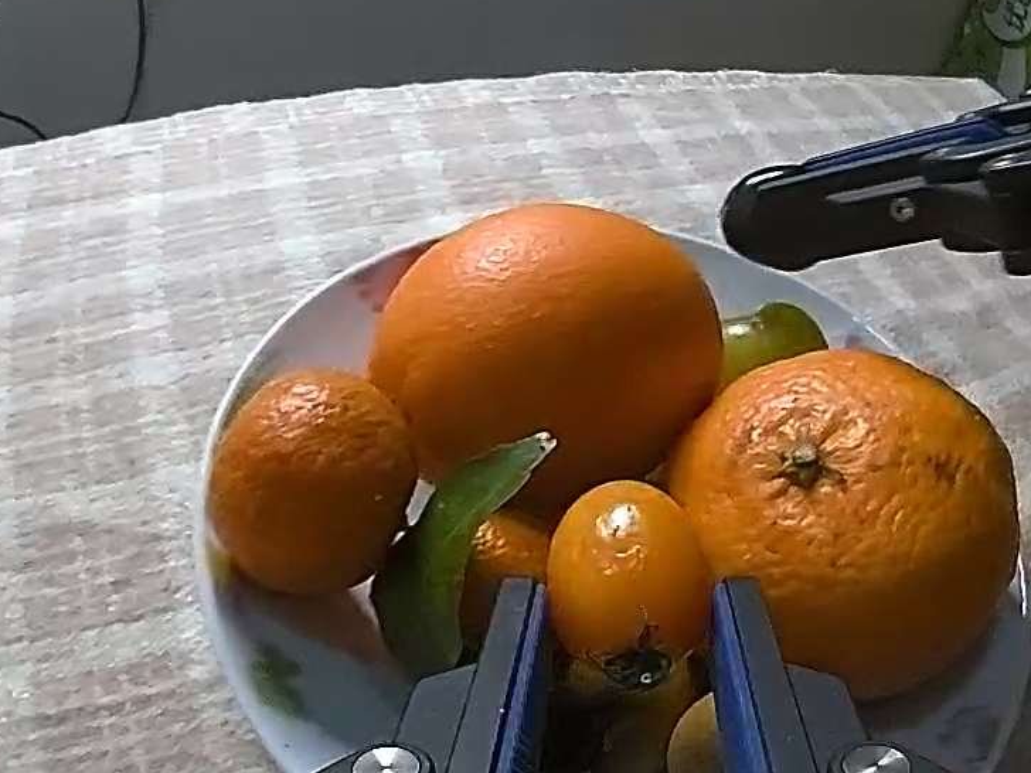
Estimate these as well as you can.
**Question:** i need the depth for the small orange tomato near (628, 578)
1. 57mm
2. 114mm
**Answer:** 2. 114mm

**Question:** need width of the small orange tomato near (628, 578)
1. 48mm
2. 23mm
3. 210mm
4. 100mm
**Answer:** 2. 23mm

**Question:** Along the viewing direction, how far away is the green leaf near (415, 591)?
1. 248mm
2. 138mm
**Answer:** 2. 138mm

